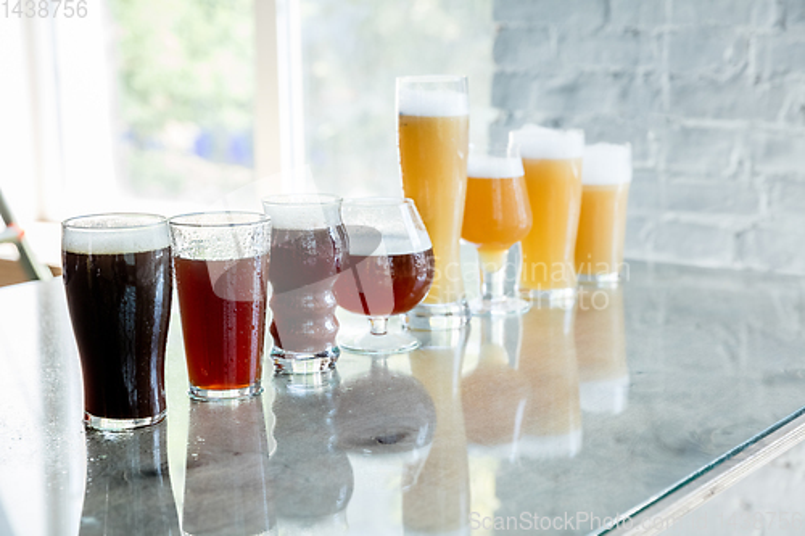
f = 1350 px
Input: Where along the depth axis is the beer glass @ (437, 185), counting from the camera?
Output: 124.9 centimeters
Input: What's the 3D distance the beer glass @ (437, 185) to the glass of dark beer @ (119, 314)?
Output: 39.9 centimeters
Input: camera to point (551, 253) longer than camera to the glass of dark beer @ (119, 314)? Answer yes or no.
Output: yes
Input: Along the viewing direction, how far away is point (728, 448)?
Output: 94.2 centimeters
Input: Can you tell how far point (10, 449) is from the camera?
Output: 92.4 centimeters
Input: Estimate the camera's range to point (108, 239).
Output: 92.7 centimeters
